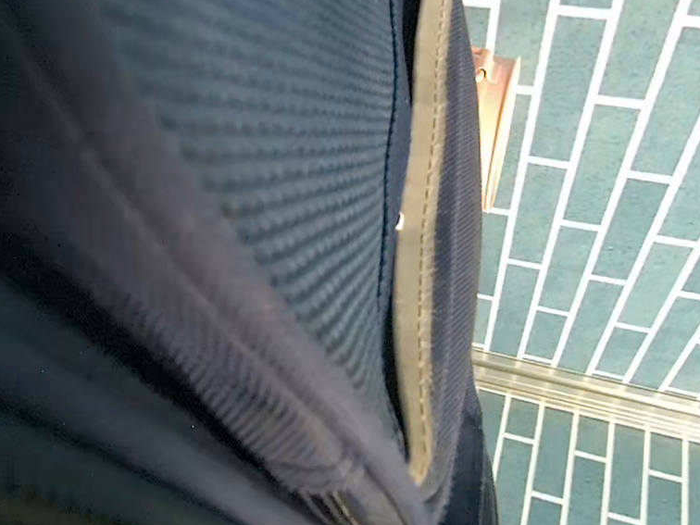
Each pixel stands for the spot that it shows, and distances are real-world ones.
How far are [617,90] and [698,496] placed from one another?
465 mm

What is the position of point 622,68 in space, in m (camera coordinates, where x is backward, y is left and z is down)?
(-0.499, -0.204, -0.132)

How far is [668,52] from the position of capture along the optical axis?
1.580ft

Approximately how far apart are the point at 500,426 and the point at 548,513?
0.373 feet

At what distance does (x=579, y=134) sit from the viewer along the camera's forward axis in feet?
1.80

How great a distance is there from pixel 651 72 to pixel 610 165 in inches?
3.39

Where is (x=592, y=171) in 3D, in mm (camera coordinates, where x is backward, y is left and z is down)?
(-571, -212, -69)

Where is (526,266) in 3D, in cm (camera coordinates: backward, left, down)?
(-67.9, -18.7, 1.0)

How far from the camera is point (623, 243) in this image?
0.62 metres

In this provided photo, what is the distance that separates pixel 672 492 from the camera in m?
0.71

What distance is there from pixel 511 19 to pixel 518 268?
0.26m

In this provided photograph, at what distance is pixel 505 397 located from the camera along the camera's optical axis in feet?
2.63

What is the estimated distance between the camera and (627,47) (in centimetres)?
48.7

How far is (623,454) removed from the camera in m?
0.74

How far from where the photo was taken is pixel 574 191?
591mm

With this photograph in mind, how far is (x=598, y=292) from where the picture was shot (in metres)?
0.68
